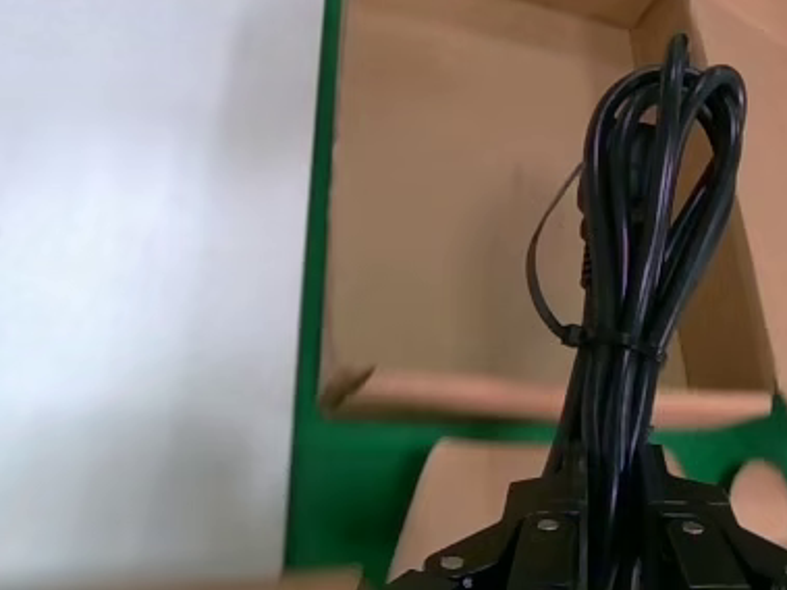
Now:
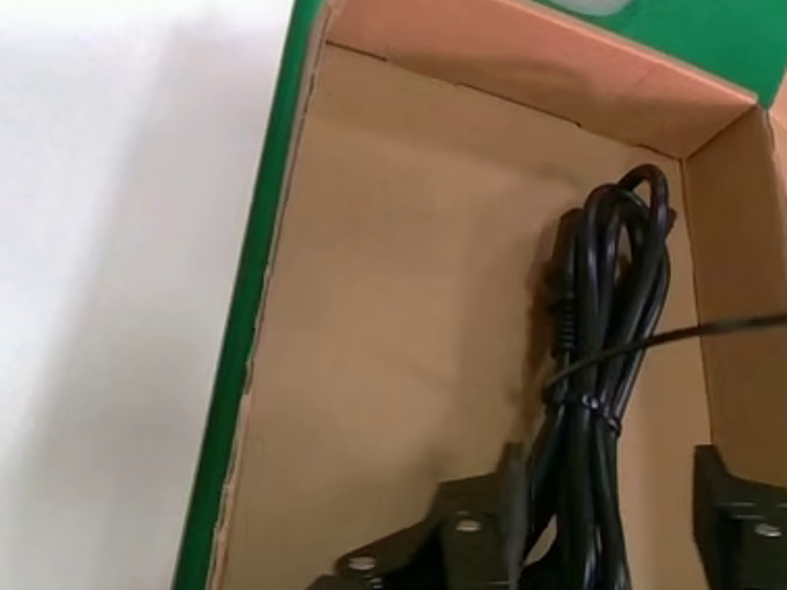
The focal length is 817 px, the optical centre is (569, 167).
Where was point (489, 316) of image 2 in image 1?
[489, 133]
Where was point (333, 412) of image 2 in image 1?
[388, 189]
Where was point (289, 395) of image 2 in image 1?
[359, 179]
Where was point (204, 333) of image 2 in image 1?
[300, 142]
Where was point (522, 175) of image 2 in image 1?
[506, 41]
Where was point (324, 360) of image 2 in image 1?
[379, 159]
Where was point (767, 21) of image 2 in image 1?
out of view
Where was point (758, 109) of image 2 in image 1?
out of view
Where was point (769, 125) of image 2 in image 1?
out of view
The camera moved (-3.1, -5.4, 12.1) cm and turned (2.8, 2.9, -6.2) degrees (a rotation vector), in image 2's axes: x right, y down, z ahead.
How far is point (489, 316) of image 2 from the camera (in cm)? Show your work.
In image 1: (489, 133)
Lens distortion: small
Without the rotation = (489, 133) rotated by (-2.8, -2.9, 6.2) degrees = (449, 162)
Shift in y = 162 − 316 = -154 px
Pixels from centre = 162 − 167 = -5 px
Depth = (focal length × move down − pixels from centre × move ahead) / shift = (817 × (-5.4) − (-5) × 12.1) / (-154) = (-4411.8 − (-60.5)) / (-154) = -4351.3 / (-154) = 28.3 cm
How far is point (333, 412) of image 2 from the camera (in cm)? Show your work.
In image 1: (388, 189)
Lens distortion: small
Without the rotation = (388, 189) rotated by (-2.8, -2.9, 6.2) degrees = (340, 207)
Shift in y = 207 − 412 = -205 px
Pixels from centre = 207 − 167 = 40 px
Depth = (focal length × move down − pixels from centre × move ahead) / shift = (817 × (-5.4) − 40 × 12.1) / (-205) = (-4411.8 − 484) / (-205) = -4895.8 / (-205) = 23.9 cm
